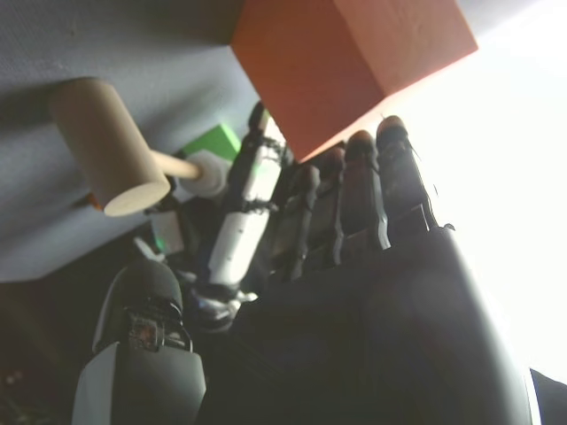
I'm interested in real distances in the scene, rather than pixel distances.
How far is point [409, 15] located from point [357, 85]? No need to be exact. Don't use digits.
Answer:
Two inches
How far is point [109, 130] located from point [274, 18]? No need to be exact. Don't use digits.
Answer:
Five inches
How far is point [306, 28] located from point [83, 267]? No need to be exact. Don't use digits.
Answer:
Thirty-six inches
